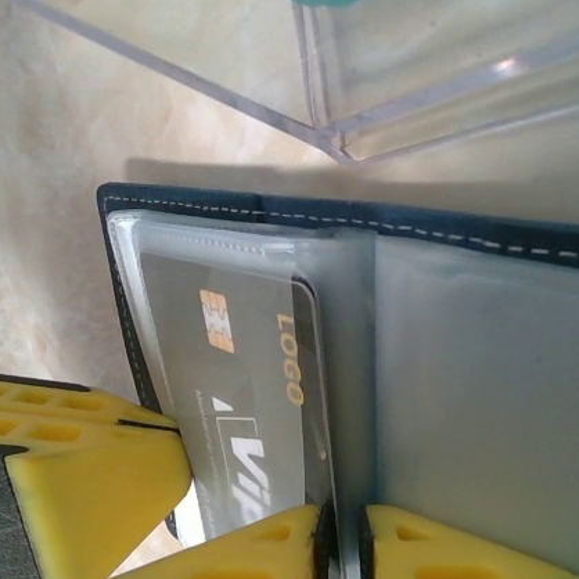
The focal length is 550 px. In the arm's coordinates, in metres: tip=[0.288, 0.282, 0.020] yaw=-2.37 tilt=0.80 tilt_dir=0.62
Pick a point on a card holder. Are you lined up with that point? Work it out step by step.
Card holder: at (561, 392)
Going straight down, the gripper lands at: (346, 531)
Gap right in the image ≈ 0.031 m
Gap up in the image ≈ 0.034 m
Image right, in the arm's axes = (cos(yaw), sin(yaw)) = (cos(-2.37), sin(-2.37)) = (-0.717, -0.697)
Image up, in the arm's axes = (-sin(yaw), cos(yaw)) = (0.697, -0.717)
Move = gap right × image right + gap up × image up = 0.031 × (-0.717, -0.697) + 0.034 × (0.697, -0.717) = (0.001, -0.046) m
Target = tip + move = (0.288, 0.282) + (0.001, -0.046) = (0.289, 0.236) m
Length of the move = √(0.001² + (-0.046)²) = 0.046 m
Lined up (within 0.02 m)? 0.046 ≥ 0.02, so no
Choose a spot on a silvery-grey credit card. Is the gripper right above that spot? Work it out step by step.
Silvery-grey credit card: at (238, 337)
Going straight down, the gripper lands at: (346, 531)
Gap right in the image ≈ -0.024 m
Gap up in the image ≈ 0.029 m
Image right, in the arm's axes = (cos(yaw), sin(yaw)) = (cos(-2.37), sin(-2.37)) = (-0.717, -0.697)
Image up, in the arm's axes = (-sin(yaw), cos(yaw)) = (0.697, -0.717)
Move = gap right × image right + gap up × image up = -0.024 × (-0.717, -0.697) + 0.029 × (0.697, -0.717) = (0.037, -0.004) m
Target = tip + move = (0.288, 0.282) + (0.037, -0.004) = (0.325, 0.278) m
Length of the move = √(0.037² + (-0.004)²) = 0.037 m
Lined up (within 0.02 m)? 0.037 ≥ 0.02, so no
